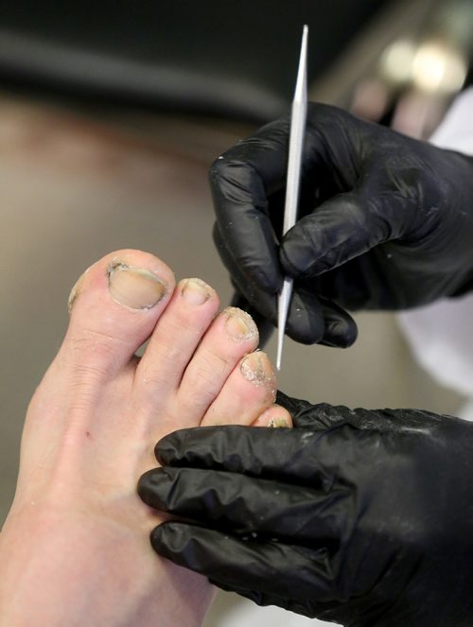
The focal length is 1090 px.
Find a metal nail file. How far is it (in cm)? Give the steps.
Location: (293, 179)
Endpoints: (279, 369), (305, 26)
Size in the image = sqrt((305 - 279)^2 + (369 - 26)^2) = 344 px
True size: about 12.0 cm
Depth = focal length * true size / size in the image = 1090 * 12.0 / 344 = 38.0 cm
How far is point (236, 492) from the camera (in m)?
0.350
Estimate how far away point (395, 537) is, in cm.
34.6
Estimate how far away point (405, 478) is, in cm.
35.2
